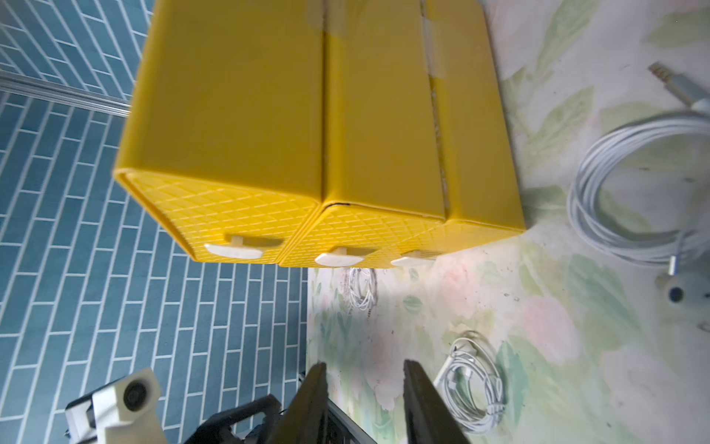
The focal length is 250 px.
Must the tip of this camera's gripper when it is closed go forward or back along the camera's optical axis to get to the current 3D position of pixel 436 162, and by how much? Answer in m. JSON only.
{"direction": "forward", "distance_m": 0.056}

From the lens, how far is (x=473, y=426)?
20.4 cm

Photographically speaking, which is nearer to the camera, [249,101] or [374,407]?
[249,101]

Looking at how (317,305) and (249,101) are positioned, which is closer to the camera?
(249,101)

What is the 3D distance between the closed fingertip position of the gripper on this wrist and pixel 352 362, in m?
0.364

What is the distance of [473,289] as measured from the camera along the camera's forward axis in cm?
21.5

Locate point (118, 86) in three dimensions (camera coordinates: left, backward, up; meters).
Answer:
(0.689, -0.716, 0.386)

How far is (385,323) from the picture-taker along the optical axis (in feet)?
1.120

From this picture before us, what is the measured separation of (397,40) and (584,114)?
123mm

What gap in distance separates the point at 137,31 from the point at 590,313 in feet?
3.024

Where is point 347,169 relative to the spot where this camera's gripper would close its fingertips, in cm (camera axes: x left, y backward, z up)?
(0.6, -2.6, 7.8)

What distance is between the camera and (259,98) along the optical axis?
11.4cm

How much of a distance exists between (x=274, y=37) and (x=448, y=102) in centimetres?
11.1

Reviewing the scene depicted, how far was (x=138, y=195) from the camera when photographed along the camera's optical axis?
10.4 centimetres

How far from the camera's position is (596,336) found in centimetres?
13.9

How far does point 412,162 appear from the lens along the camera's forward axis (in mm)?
142

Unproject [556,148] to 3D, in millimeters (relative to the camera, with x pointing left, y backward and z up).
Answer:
(-131, -164, 50)

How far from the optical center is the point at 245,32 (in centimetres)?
11.9

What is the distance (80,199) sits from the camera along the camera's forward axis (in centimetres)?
65.6

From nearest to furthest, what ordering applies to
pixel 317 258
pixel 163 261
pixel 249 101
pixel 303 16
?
pixel 249 101
pixel 303 16
pixel 317 258
pixel 163 261

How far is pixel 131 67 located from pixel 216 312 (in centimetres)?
66.0

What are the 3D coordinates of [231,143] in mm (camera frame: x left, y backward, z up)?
(53, -104, 34)

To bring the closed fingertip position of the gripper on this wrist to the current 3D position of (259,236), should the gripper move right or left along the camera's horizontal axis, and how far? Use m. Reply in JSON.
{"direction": "left", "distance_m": 0.066}

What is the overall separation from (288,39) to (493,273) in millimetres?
203

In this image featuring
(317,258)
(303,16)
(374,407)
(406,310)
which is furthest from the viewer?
(374,407)

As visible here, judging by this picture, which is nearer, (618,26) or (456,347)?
(618,26)

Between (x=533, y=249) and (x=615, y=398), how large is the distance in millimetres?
83
